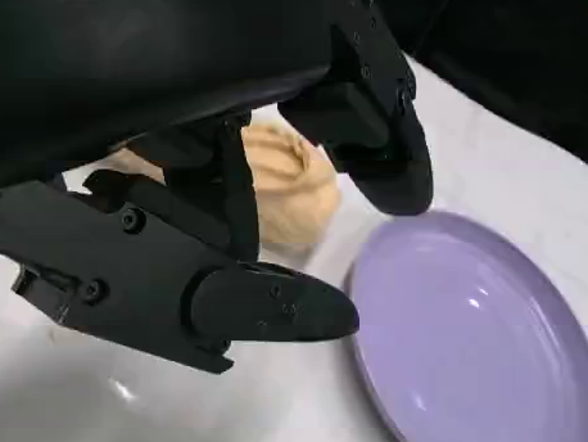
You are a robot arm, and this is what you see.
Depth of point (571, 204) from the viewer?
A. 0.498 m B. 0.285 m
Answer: A
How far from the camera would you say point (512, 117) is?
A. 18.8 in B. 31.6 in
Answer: B
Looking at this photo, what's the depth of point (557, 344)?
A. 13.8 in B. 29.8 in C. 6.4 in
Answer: A
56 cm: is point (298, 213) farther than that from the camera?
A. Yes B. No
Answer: B
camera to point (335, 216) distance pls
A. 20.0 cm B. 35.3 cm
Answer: B
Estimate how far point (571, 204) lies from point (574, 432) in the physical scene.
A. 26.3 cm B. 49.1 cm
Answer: A
